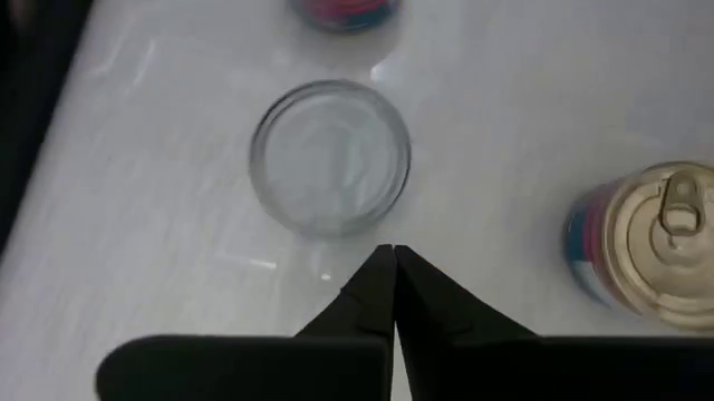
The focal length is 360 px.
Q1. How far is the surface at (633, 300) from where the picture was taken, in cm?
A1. 17.2

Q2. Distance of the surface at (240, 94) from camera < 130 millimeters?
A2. No.

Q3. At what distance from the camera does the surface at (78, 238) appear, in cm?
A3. 21.9

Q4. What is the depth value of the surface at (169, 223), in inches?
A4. 8.7

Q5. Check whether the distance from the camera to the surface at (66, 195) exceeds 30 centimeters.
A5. No.

